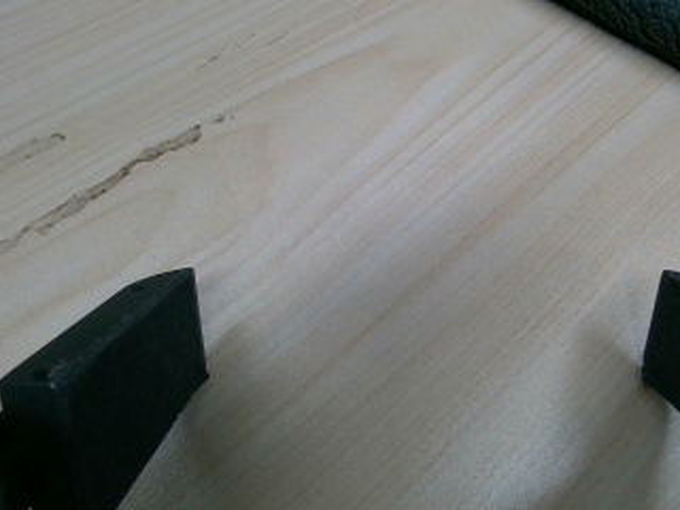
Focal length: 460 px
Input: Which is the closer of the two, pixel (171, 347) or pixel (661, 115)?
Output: pixel (171, 347)
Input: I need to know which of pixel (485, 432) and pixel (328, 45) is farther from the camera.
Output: pixel (328, 45)
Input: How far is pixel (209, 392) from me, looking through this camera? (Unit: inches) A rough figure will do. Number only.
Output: 4
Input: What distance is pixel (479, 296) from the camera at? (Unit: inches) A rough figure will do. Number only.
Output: 4
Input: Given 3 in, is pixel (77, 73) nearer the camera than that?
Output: No.
